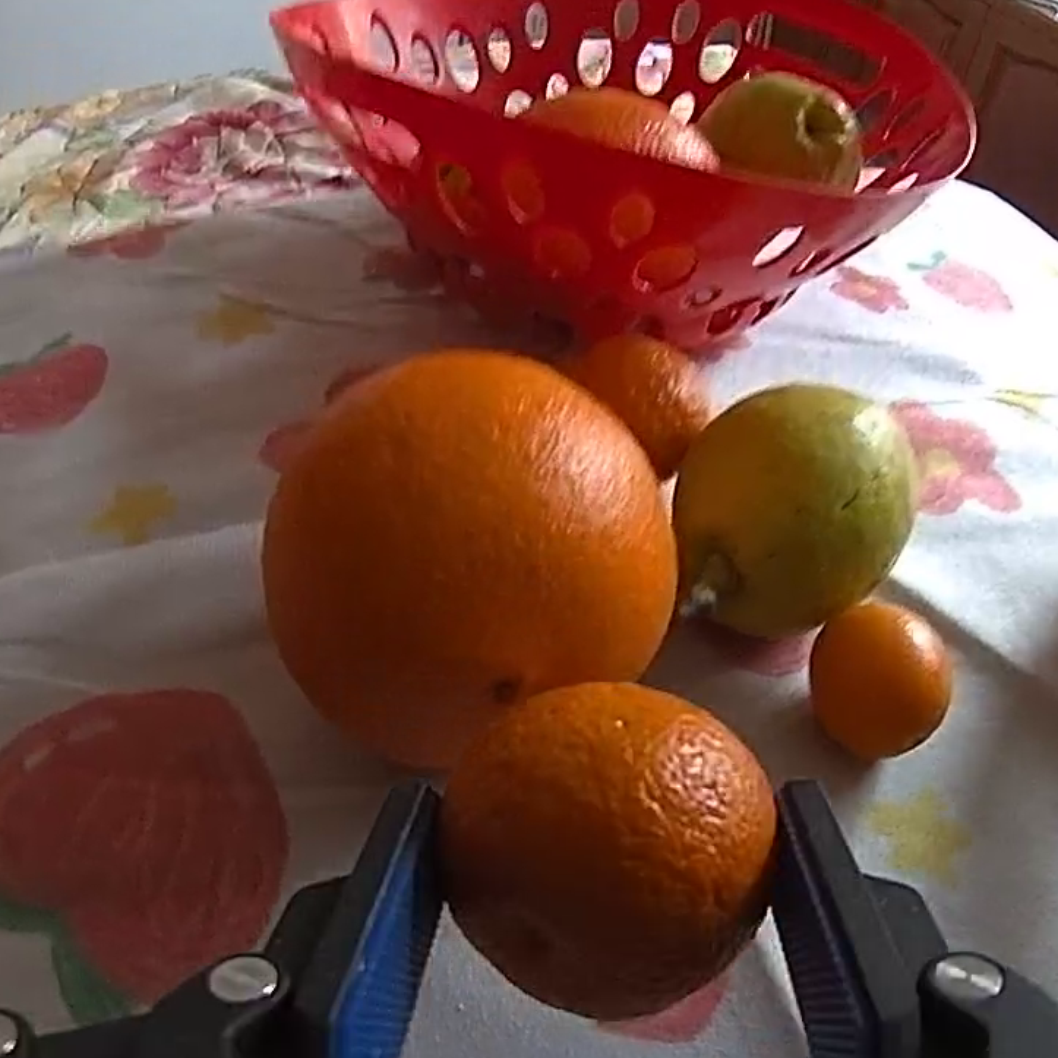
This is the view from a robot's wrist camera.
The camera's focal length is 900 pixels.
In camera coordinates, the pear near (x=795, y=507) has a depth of 19.0 centimeters.
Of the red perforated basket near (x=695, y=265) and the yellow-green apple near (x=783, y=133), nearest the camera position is the red perforated basket.
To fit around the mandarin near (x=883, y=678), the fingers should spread 3.4 centimeters.
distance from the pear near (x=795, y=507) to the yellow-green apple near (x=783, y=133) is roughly 15.7 centimeters
